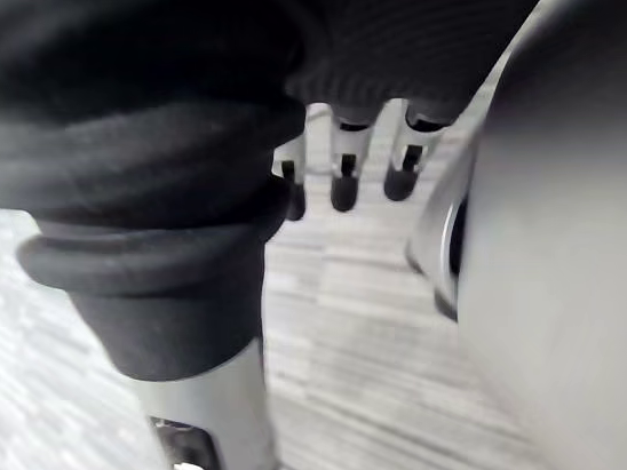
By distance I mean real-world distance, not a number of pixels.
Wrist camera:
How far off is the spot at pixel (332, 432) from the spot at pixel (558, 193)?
Looks like 70.8 cm.
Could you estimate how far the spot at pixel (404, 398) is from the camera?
Its depth is about 62.8 cm.
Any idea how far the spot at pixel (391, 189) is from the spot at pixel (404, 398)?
55.4 cm or so.
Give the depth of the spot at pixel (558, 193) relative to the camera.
12.2 cm, roughly.
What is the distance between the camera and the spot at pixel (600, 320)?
Roughly 11.0 cm.
